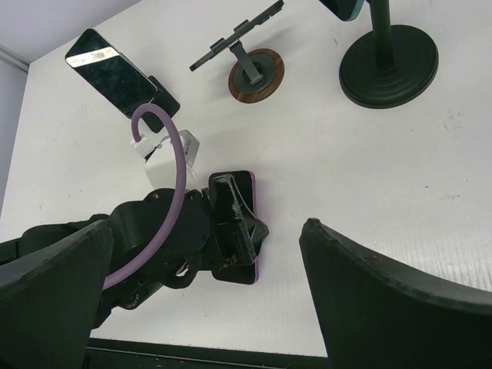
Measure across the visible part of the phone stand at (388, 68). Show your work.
Physical span ≈ 11.4 cm
Edges: (371, 108), (407, 25)
Span in pixels = √((407 − 371)² + (108 − 25)²) = 90 px
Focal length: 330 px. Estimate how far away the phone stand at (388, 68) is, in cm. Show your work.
Depth = focal length × physical span / span in pixels = 330 × 11.4 / 90 = 41.8 cm
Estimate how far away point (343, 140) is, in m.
0.43
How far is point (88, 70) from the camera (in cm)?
53.1
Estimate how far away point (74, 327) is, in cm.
11.0
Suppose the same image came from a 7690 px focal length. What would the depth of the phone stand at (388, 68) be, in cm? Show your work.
Depth = focal length × physical span / span in pixels = 7690 × 11.4 / 90 = 974.1 cm
